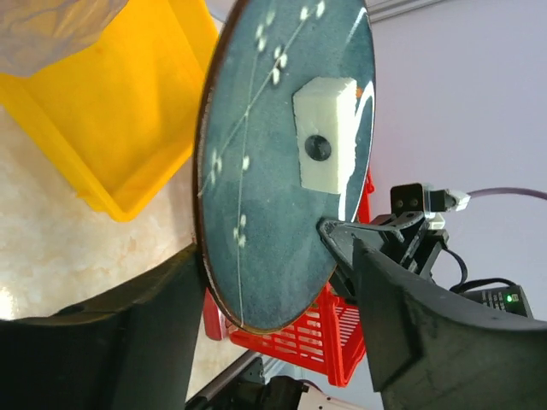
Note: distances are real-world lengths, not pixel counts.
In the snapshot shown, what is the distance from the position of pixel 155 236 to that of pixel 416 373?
1.616ft

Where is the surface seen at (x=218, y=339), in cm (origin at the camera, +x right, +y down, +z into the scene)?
(-10.5, 23.6, 58.5)

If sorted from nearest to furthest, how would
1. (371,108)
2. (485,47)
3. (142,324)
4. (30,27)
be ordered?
1. (142,324)
2. (30,27)
3. (371,108)
4. (485,47)

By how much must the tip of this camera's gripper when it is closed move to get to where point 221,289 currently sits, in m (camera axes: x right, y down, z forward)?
(-0.025, 0.017, -0.005)

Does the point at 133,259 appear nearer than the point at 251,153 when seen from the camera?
No

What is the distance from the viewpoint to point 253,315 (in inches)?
6.91

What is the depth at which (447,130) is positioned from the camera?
0.71 metres

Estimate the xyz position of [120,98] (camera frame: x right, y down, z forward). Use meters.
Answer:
(-0.226, -0.153, 0.474)

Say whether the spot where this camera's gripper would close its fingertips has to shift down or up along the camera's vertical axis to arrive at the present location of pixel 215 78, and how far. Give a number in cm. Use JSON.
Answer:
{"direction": "up", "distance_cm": 6.0}

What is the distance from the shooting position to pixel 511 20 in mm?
645

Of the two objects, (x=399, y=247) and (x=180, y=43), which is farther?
(x=180, y=43)

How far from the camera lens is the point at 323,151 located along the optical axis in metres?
0.19

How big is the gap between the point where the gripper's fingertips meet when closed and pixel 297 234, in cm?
8.0

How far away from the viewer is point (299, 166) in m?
0.21

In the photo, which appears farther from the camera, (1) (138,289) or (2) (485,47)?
(2) (485,47)

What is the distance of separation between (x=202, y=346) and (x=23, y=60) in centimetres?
51.2

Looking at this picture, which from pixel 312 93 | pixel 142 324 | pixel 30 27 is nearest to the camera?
pixel 142 324

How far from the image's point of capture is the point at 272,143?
0.18 m

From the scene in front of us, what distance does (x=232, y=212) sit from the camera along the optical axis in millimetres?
147

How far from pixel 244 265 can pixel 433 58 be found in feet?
2.42

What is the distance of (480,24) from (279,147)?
2.362 feet

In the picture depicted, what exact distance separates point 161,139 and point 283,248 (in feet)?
1.31

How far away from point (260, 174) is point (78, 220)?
0.34 m

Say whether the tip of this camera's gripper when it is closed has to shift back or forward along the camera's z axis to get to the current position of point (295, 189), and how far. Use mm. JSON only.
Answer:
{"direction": "forward", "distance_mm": 66}

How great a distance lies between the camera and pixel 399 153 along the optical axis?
2.508 feet

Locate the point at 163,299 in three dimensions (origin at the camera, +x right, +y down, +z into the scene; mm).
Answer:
(-31, 26, 92)

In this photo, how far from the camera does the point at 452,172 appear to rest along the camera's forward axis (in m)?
0.71
